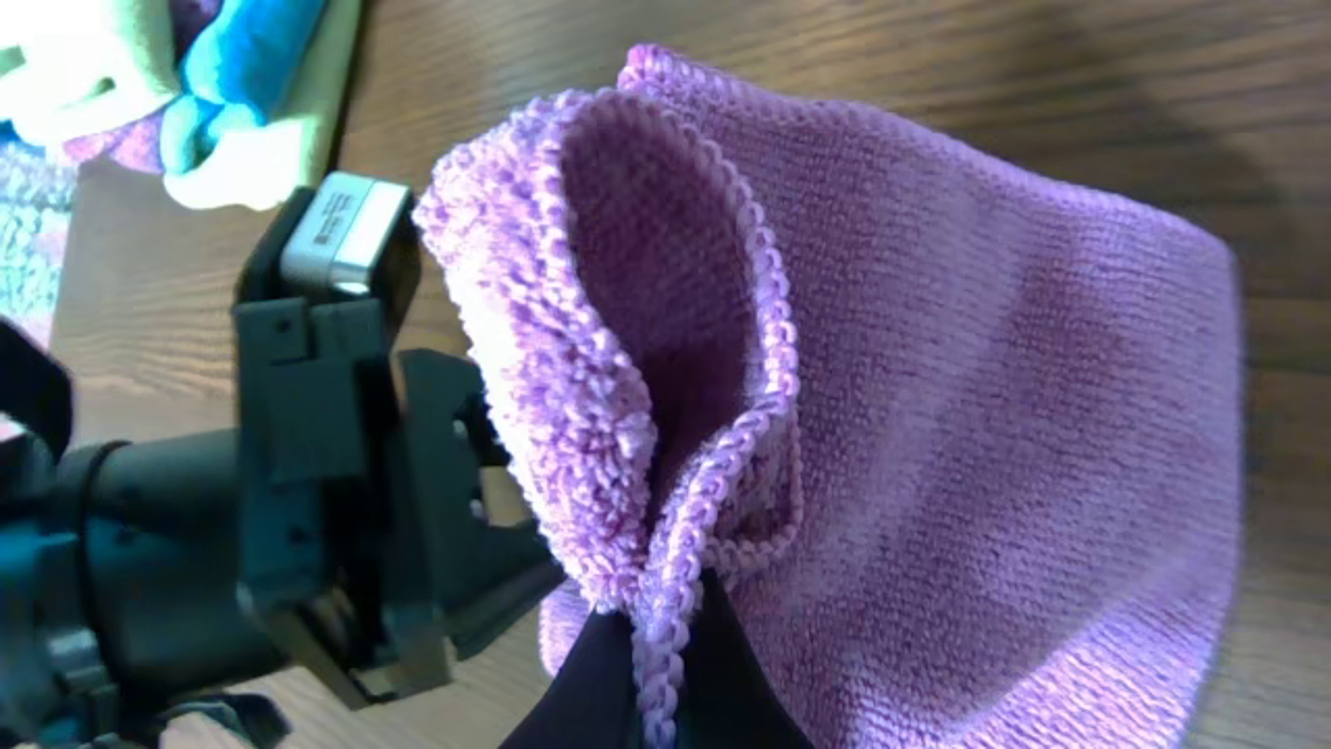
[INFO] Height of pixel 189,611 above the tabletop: 11.2 centimetres
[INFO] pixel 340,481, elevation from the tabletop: 10.0 centimetres
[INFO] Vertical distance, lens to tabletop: 16.7 centimetres
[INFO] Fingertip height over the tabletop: 8.7 centimetres
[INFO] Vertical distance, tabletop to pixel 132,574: 12.0 centimetres
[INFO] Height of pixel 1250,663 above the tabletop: 0.0 centimetres
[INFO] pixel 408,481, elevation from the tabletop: 8.3 centimetres
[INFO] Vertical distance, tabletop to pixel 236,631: 10.5 centimetres
